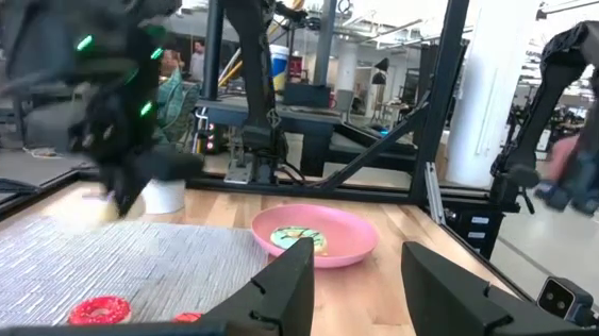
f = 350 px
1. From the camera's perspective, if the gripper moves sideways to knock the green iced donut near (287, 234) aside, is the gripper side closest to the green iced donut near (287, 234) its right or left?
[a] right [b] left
b
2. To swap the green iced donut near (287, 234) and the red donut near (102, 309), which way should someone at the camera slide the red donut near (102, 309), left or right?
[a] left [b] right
b
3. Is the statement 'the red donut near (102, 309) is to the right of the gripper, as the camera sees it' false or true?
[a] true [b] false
b
